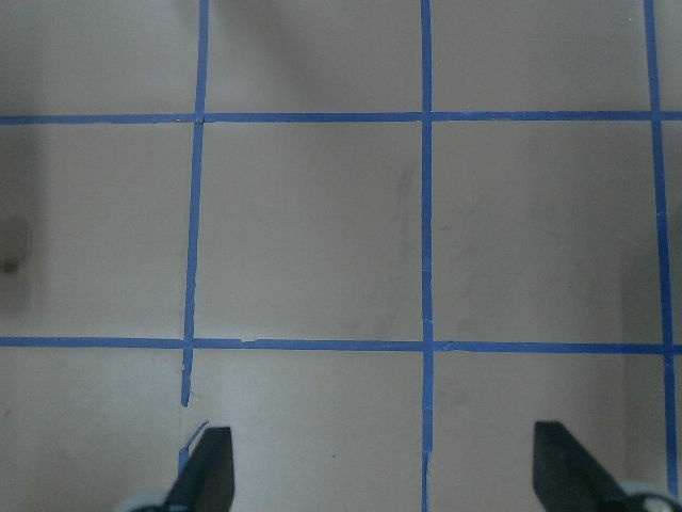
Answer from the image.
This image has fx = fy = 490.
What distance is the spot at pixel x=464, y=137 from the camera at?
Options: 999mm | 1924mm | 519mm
519mm
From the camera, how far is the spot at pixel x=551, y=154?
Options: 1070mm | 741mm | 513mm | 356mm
513mm
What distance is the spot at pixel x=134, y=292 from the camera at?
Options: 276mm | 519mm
519mm
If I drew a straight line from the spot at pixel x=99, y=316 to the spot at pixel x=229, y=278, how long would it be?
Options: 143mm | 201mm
143mm
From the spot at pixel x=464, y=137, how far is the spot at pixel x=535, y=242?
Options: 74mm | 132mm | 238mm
132mm
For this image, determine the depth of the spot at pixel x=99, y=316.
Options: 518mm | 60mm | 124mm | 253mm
518mm
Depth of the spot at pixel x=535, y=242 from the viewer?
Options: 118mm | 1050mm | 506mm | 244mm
506mm
